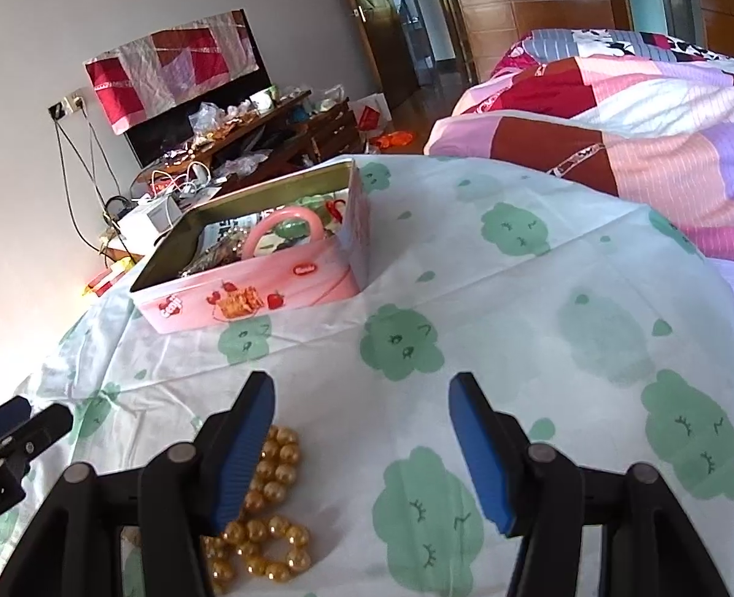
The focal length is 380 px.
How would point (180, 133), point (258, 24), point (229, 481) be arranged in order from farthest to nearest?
point (258, 24) > point (180, 133) > point (229, 481)

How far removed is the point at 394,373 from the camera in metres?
0.198

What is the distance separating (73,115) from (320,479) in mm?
1669

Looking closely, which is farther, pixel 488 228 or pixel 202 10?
pixel 202 10

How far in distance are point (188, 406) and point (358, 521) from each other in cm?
14.1

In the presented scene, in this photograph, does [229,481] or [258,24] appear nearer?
[229,481]

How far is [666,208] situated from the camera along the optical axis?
1.133ft

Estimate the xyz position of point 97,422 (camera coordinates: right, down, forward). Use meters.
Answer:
(-0.209, 0.100, 0.227)

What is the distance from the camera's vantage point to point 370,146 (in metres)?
2.201

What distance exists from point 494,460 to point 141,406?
251 millimetres

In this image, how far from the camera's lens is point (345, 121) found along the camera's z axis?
1935 millimetres

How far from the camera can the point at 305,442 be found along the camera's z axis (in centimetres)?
18.2

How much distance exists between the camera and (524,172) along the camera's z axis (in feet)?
0.994

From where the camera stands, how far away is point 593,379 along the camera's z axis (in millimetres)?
150

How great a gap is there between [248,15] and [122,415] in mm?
2318

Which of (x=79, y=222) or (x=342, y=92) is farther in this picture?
(x=342, y=92)

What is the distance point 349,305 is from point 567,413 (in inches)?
6.16

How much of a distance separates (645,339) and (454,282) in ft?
0.408

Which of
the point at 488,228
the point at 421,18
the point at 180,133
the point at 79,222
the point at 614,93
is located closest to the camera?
the point at 488,228

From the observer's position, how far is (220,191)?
4.047ft

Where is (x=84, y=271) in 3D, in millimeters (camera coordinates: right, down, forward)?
(-1155, -97, 1221)

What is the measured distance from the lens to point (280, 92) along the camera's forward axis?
5.755 ft

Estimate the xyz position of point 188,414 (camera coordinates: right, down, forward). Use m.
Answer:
(-0.115, 0.077, 0.216)
